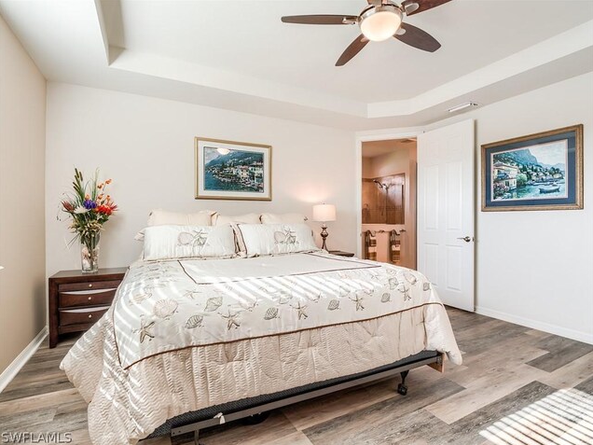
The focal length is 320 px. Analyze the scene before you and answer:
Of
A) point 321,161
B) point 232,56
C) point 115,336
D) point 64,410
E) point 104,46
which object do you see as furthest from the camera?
point 321,161

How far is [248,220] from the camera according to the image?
11.4ft

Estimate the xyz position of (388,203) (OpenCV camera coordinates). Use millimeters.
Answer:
(1973, -401, 6856)

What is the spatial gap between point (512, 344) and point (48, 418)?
3446mm

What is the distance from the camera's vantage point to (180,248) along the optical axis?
2.72 meters

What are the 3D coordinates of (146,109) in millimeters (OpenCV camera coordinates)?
(-1621, -1223, 3461)

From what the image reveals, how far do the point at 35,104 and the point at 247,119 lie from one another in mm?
2070

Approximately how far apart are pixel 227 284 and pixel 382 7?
1844 mm

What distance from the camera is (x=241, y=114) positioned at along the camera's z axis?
396 cm

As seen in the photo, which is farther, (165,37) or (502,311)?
(502,311)

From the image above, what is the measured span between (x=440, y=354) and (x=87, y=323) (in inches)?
113

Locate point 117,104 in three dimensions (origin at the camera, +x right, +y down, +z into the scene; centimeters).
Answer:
(-187, -123, 334)

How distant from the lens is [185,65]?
3114 millimetres

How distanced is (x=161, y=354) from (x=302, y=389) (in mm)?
755

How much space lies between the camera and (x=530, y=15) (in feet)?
7.92

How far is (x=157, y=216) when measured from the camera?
3.09 metres

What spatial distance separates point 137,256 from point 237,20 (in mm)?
2476

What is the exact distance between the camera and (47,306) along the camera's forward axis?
310 centimetres

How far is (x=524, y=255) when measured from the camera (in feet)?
11.1

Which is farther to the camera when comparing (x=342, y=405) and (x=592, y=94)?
(x=592, y=94)

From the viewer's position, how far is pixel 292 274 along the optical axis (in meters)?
1.94

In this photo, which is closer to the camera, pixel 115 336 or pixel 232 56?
pixel 115 336

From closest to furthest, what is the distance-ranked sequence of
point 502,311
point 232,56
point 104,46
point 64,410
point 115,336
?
point 115,336 < point 64,410 < point 104,46 < point 232,56 < point 502,311
